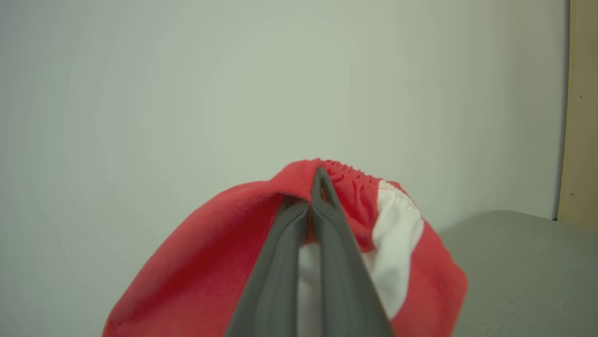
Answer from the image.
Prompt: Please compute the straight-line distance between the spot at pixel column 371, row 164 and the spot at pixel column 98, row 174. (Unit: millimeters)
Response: approximately 624 mm

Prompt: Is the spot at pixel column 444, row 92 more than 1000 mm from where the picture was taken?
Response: no

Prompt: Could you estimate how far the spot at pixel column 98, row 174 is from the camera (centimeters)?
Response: approximately 43.8 cm

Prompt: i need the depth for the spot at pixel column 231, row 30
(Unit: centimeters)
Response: approximately 44.2 cm

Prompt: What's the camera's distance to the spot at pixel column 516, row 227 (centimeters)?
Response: approximately 65.8 cm

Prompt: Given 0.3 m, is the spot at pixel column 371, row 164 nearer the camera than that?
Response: no

